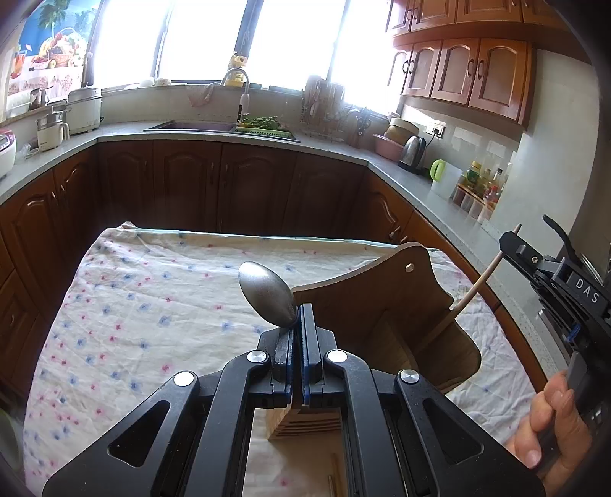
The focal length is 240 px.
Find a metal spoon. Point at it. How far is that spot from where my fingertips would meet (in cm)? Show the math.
Where the fingertips would meet: at (293, 312), depth ≈ 13.1 cm
Metal spoon: at (266, 290), depth ≈ 9.4 cm
Forward = object depth − fingertip depth = 9.4 − 13.1 = -3.7 cm
Right of the fingertips ≈ -1.1 cm
Down from the fingertips ≈ -1.9 cm
Straight-line distance = √(forward² + right² + down²) = √((-3.7)² + (-1.1)² + (-1.9)²) = 4.3 cm
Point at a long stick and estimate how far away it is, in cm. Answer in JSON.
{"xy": [457, 309], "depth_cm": 15.1}
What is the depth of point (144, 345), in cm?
21.0
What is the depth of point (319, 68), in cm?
134.1
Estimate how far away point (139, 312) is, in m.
0.241
